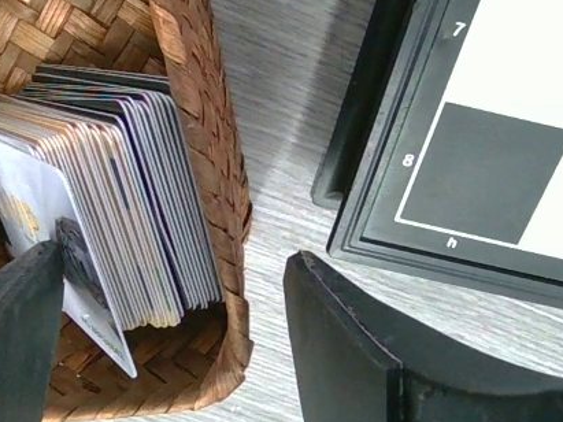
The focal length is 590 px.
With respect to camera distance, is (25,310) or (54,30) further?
(54,30)

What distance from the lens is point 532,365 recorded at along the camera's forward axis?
24.9 cm

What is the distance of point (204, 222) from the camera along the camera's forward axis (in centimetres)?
13.8

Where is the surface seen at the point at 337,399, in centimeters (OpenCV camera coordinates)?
(0.9, 3.1, 10.0)

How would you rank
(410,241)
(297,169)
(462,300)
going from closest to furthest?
(410,241) → (297,169) → (462,300)

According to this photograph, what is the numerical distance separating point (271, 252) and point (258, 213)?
1.7cm

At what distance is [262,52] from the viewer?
188 mm

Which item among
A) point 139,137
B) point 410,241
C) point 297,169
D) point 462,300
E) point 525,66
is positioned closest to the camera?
point 139,137

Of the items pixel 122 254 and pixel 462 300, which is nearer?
pixel 122 254

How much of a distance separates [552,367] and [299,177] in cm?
12.9

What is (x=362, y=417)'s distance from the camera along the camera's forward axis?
3.44 inches

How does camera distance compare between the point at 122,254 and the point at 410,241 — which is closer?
the point at 122,254

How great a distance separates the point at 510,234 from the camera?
179mm

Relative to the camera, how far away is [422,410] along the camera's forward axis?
0.067 meters

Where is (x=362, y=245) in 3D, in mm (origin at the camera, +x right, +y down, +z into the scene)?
(22, 10, 177)

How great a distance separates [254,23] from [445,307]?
0.128 m

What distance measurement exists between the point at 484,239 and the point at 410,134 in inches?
1.55

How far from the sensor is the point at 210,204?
0.130 m

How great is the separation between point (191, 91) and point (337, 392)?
2.50 inches

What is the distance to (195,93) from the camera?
120mm

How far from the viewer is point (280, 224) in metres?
0.215

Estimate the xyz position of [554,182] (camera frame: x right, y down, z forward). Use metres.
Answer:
(0.072, -0.008, 0.173)
